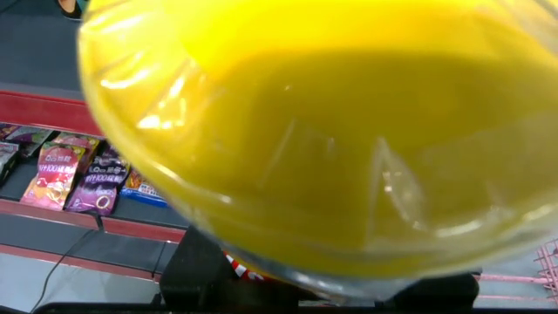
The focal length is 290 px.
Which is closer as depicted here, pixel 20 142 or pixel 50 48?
pixel 50 48

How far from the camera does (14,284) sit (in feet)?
3.398

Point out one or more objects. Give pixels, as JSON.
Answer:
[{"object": "yellow lid", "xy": [323, 131]}]

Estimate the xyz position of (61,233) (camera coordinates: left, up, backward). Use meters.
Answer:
(0.796, -0.274, -1.054)

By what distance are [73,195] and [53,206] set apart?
0.170 ft

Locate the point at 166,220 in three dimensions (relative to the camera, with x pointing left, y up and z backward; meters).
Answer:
(0.260, -0.145, -0.673)

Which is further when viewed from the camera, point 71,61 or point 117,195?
point 117,195

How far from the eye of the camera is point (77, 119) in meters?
0.323

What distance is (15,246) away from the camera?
3.397 ft

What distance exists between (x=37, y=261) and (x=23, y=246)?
7.9 cm

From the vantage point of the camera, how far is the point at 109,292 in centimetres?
103.1

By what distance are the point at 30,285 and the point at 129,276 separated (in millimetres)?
349

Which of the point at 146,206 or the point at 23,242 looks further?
the point at 23,242

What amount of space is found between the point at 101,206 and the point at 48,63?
1.390 feet

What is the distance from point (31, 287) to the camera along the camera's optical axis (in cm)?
103.3

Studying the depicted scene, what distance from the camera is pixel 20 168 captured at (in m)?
0.761

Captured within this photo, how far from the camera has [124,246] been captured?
103.1 centimetres

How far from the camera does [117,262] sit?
100.7 centimetres
